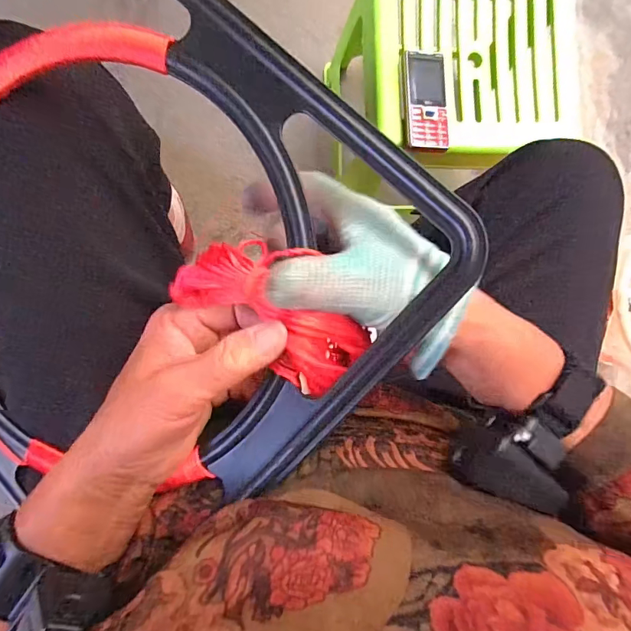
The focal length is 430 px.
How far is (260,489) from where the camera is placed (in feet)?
0.795

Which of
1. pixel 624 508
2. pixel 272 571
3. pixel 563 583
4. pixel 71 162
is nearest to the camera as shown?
pixel 563 583

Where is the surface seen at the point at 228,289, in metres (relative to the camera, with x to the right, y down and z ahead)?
(-0.046, -0.014, 0.227)

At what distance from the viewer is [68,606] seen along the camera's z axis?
0.616 feet

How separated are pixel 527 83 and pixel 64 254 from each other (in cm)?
59.0

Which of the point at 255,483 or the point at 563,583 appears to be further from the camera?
the point at 255,483

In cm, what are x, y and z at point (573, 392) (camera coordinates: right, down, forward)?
(14.3, 4.3, 23.8)

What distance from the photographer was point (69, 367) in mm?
317

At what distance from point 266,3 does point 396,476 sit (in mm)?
857

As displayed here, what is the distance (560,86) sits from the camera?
57.0 cm

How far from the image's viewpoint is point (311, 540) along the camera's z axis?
18.7cm

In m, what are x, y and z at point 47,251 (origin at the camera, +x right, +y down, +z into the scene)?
(-0.188, -0.045, 0.300)

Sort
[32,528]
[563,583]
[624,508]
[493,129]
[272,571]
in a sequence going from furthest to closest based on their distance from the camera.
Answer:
[493,129] → [624,508] → [32,528] → [272,571] → [563,583]

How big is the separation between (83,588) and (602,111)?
1.108 meters

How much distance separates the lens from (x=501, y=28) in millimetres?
569

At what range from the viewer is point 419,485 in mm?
221

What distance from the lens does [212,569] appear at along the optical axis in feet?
0.616

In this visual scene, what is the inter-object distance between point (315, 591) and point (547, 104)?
0.633 m

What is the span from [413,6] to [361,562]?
0.636m

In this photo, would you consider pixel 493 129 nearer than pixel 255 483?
No

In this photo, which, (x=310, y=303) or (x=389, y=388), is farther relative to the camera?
(x=389, y=388)

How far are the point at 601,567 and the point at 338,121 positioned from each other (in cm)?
23.3

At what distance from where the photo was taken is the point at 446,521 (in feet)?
0.666
